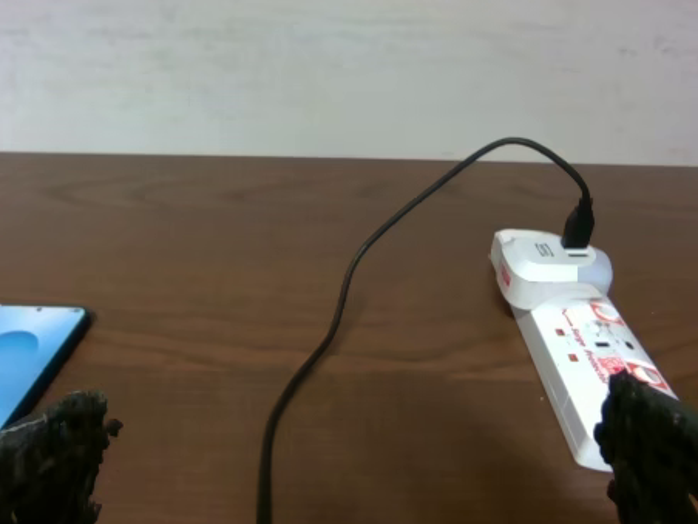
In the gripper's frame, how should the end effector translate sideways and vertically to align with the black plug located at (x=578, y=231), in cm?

right by 15.9 cm; down by 5.5 cm

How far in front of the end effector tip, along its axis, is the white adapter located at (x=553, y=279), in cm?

21.6 cm

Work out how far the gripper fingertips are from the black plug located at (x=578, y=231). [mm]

291 mm

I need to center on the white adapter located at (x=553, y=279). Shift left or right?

right

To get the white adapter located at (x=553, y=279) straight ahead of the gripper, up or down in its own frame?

down

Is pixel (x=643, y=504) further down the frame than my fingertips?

yes

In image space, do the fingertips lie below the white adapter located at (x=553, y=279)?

yes

